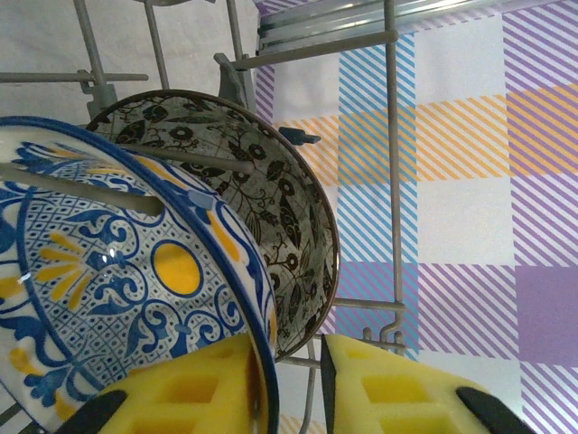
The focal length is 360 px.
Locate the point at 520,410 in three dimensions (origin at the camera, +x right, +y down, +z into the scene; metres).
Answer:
(0.215, 0.176, 0.321)

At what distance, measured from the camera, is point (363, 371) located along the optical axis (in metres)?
0.070

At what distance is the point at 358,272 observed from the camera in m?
0.393

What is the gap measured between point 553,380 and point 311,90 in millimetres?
391

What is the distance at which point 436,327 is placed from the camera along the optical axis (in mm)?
356

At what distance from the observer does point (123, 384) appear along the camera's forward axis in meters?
0.066

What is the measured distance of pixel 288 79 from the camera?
1.508 feet

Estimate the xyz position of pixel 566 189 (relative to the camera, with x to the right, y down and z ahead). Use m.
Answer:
(0.266, -0.027, 0.331)

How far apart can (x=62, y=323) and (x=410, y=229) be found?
1.087 ft

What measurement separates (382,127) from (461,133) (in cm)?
8.3

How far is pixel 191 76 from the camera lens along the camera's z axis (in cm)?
28.3

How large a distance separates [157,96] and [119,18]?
14.4 cm

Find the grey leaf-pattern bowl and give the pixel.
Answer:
[280, 208]

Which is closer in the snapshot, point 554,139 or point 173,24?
point 173,24

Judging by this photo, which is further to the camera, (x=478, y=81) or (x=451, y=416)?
(x=478, y=81)

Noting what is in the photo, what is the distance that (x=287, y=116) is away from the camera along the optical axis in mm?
453

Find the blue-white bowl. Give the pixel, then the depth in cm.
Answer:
(117, 280), 13.4 cm

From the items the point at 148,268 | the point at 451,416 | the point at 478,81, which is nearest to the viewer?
the point at 451,416

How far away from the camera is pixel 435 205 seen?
0.373 m
